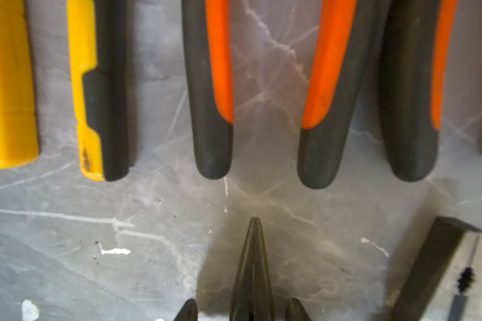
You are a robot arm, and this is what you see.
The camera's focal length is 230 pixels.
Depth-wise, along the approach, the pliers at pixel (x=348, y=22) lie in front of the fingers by 0.3 in.
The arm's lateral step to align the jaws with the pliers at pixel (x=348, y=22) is 1.1 in to the right.
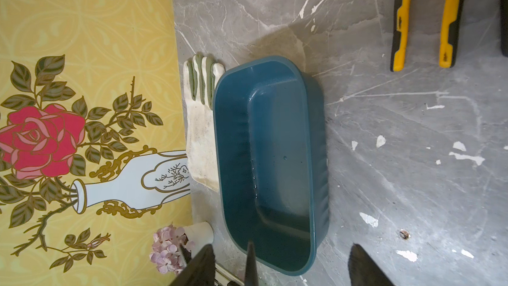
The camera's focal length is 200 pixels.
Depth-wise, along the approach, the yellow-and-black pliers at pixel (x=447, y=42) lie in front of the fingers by 5.0 in.
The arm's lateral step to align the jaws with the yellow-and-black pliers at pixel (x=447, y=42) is 5.6 in to the right.
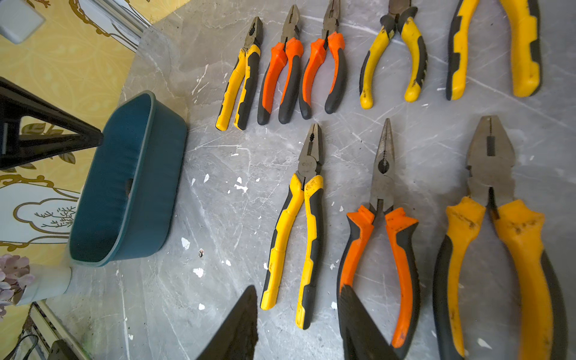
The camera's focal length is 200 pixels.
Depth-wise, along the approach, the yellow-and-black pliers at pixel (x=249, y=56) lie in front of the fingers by 11.0 in.
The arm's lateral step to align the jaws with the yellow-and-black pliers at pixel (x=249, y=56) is 2.7 in to the left.
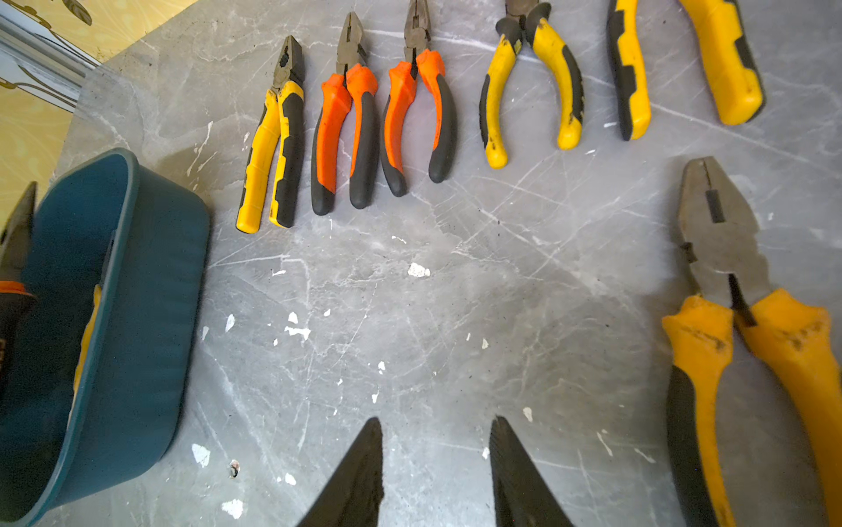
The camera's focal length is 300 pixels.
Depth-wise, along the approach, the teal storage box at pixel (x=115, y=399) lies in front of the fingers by 2.7 in.
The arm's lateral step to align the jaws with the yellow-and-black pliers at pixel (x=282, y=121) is 5.0 in to the left.
